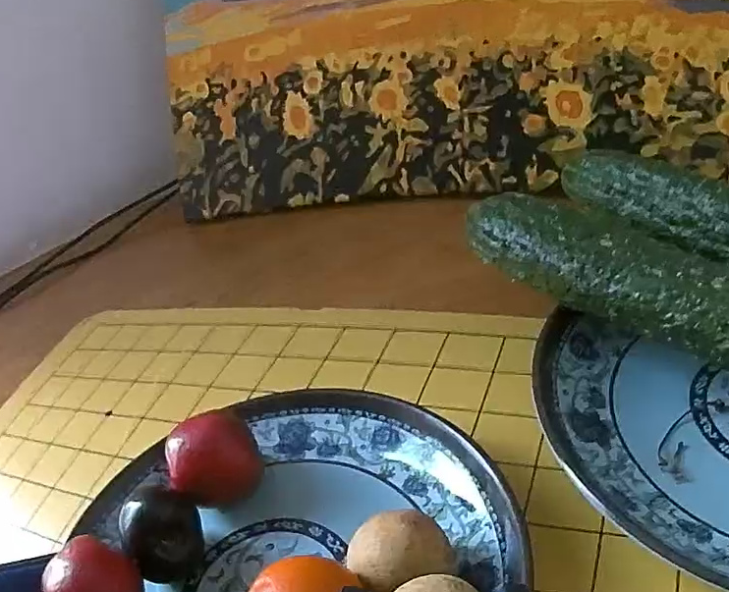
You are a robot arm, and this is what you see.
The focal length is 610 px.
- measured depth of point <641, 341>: 0.211 m
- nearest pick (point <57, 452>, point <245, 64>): point <57, 452>
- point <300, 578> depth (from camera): 0.124 m
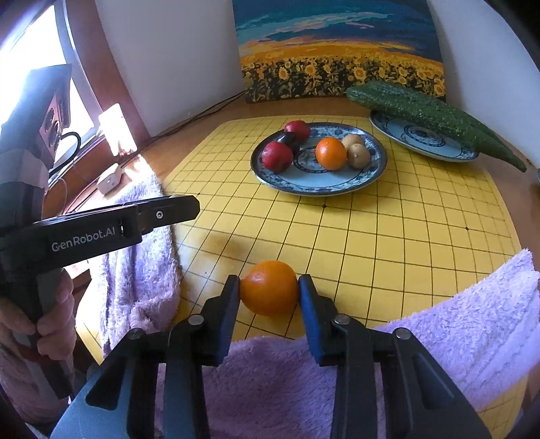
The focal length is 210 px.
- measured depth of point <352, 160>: 0.182 m
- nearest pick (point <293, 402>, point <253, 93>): point <293, 402>
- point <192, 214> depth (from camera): 0.144 m
